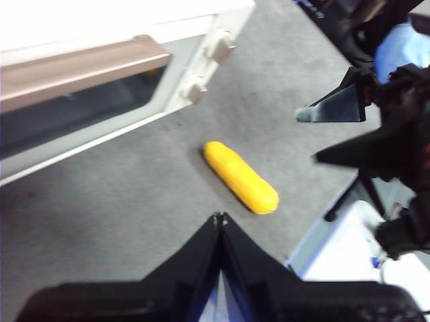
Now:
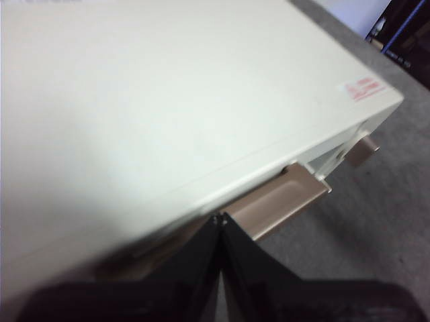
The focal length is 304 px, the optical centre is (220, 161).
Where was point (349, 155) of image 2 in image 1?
[214, 54]
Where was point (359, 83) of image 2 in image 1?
out of view
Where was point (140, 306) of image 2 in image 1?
on the gripper
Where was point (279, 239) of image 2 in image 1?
[167, 139]
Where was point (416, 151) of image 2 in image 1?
[298, 80]
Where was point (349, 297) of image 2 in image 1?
on the gripper
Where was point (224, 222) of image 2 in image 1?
on the gripper
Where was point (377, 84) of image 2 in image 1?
out of view
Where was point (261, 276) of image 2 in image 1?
on the gripper
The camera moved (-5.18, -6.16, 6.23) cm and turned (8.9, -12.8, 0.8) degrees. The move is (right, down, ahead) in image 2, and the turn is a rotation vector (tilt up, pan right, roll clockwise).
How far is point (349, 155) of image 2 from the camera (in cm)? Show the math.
Match in image 1: (214, 54)
Lens distortion: small
With the camera's turn undone = (214, 54) rotated by (-8.9, 12.8, -0.8) degrees = (281, 103)
Parallax in x = 281 - 349 = -68 px
Pixels from centre = 281 - 220 = 61 px
Depth = (focal length * move right - pixels from centre * move ahead) / parallax = (304 * (-5.18) - 61 * 6.23) / (-68) = (-1574.72 - 380.03) / (-68) = -1954.75 / (-68) = 28.7 cm
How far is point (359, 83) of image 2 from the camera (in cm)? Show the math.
Match in image 1: out of view, so can't triangulate
Estimated depth ~ 25.9 cm
